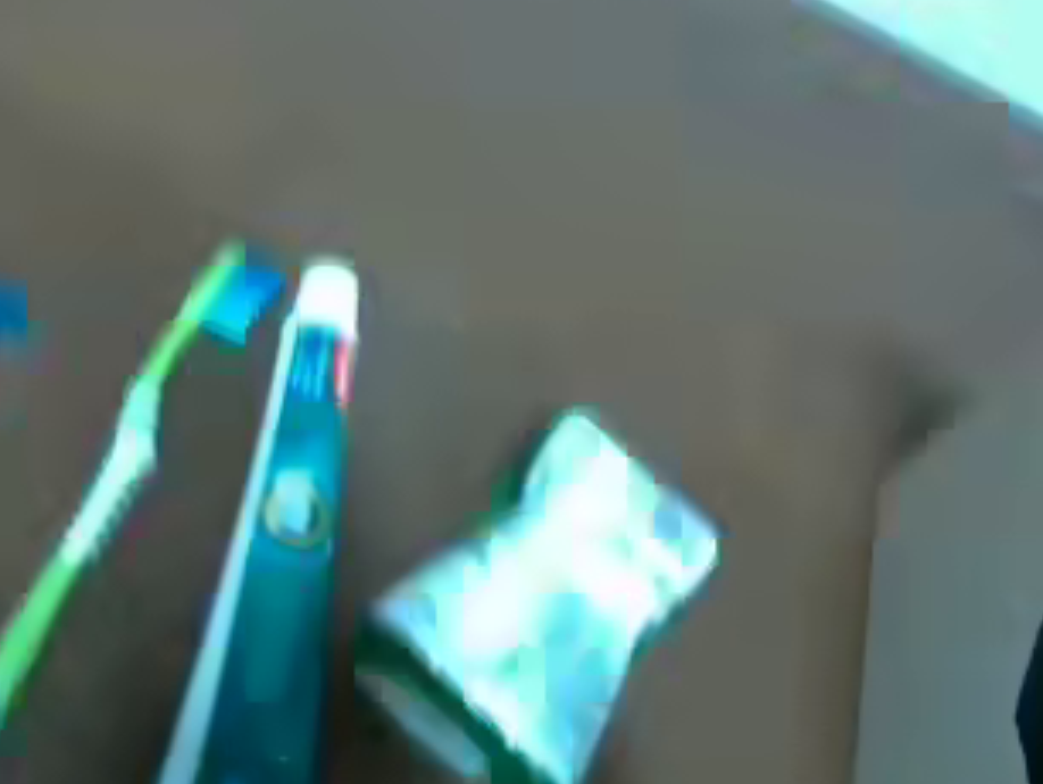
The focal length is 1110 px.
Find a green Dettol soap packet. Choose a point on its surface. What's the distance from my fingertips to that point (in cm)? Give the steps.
Where the fingertips would meet: at (459, 673), depth ~ 9.5 cm
Green Dettol soap packet: at (506, 635), depth ~ 23.9 cm
Ahead = object depth - fingertip depth = 23.9 - 9.5 = 14.4 cm
Right of the fingertips ~ 0.9 cm
Down from the fingertips ~ 4.3 cm
Total distance = sqrt(ahead**2 + right**2 + down**2) = sqrt(14.4**2 + 0.9**2 + 4.3**2) = 15.1 cm
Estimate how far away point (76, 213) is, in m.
0.313
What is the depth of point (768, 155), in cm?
46.9
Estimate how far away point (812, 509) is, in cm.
34.2
